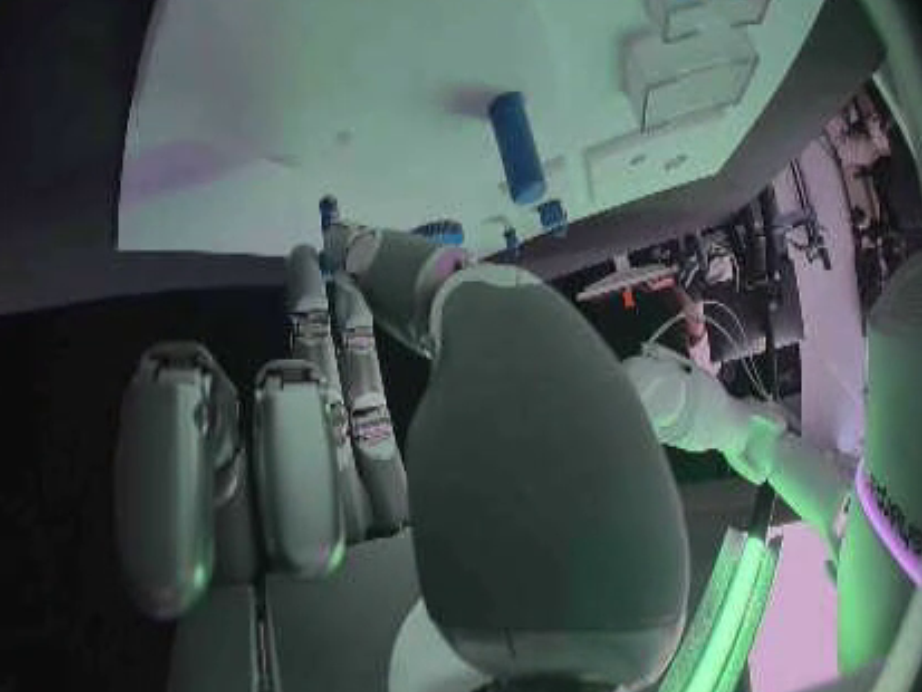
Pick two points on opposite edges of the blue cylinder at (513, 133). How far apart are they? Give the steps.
Actual size: about 4.3 cm
Endpoints: (504, 95), (532, 203)
Apparent size = sqrt((532 - 504)^2 + (203 - 95)^2) = 112 px
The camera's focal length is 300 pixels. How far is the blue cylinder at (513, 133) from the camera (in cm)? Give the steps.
Depth = focal length * actual size / apparent size = 300 * 4.3 / 112 = 11.5 cm
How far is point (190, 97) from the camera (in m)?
0.070
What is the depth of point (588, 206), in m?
0.275
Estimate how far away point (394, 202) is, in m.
0.194
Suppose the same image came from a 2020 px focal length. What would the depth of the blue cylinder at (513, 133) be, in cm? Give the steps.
Depth = focal length * actual size / apparent size = 2020 * 4.3 / 112 = 77.6 cm
